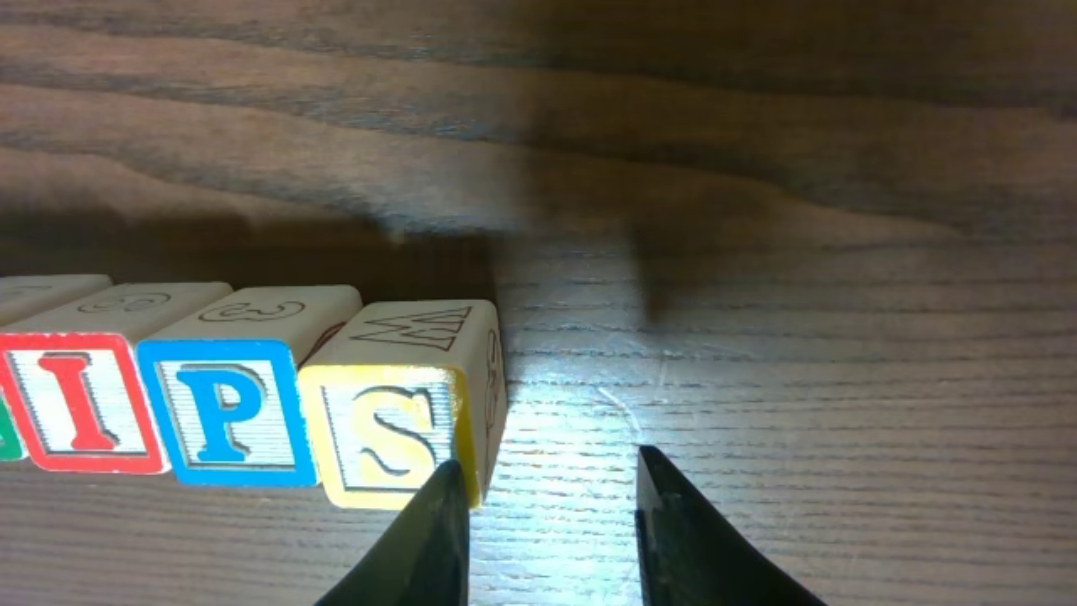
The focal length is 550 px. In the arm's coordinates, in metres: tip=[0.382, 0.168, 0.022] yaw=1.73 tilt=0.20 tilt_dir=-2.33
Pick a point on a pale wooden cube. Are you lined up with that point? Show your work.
Pale wooden cube: pixel (69, 372)
Spot straight below the gripper: (549, 417)
Gap right in the picture ≈ -0.084 m
Gap up in the picture ≈ 0.020 m
Picture right, in the arm's axes = (cos(yaw), sin(yaw)) = (cos(1.73), sin(1.73)) = (-0.159, 0.987)
Picture up, in the arm's axes = (-sin(yaw), cos(yaw)) = (-0.987, -0.159)
Move = gap right × picture right + gap up × picture up = -0.084 × (-0.159, 0.987) + 0.020 × (-0.987, -0.159) = (-0.006, -0.086) m
New position = tip + move = (0.382, 0.168) + (-0.006, -0.086) = (0.376, 0.082) m
Length of the move = √((-0.006)² + (-0.086)²) = 0.086 m
Lined up (within 0.02 m)? 0.086 ≥ 0.02, so no
